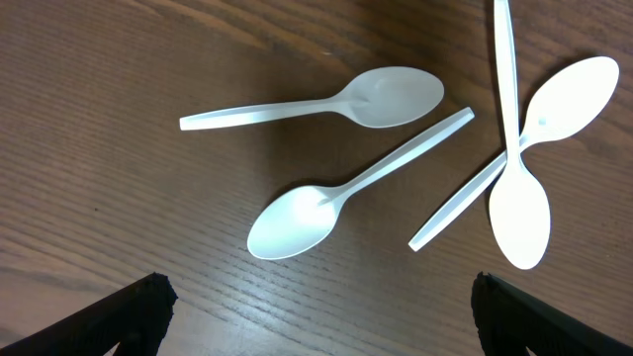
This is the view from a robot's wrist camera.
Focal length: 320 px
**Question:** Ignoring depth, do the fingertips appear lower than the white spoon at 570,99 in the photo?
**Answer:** yes

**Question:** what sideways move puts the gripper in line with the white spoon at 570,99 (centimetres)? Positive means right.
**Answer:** 16.1

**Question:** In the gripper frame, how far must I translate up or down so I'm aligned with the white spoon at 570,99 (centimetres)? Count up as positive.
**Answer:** 2.8

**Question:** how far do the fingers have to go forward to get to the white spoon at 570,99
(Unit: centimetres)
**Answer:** 13.4

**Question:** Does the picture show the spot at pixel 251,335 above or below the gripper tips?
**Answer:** below

